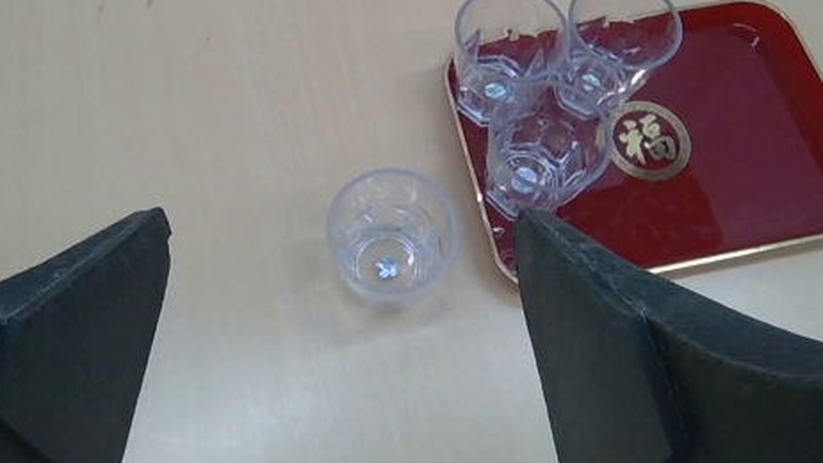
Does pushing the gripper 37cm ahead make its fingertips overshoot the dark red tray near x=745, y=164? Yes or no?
Yes.

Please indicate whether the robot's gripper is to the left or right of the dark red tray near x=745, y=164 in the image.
Left.

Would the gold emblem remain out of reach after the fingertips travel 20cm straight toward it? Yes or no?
Yes.

